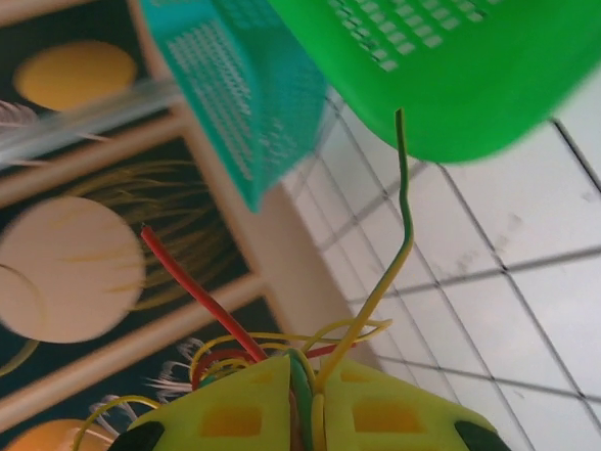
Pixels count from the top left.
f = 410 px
viewer distance to pixel column 354, row 434 = 6 centimetres
distance from camera to pixel column 14, row 204 = 71 centimetres
camera range to pixel column 166, row 343 = 70 centimetres
viewer distance to pixel column 216, row 243 = 76 centimetres
camera range to pixel column 360, row 213 = 48 centimetres
3D distance between pixel column 14, row 204 and pixel column 383, row 226 = 66 centimetres
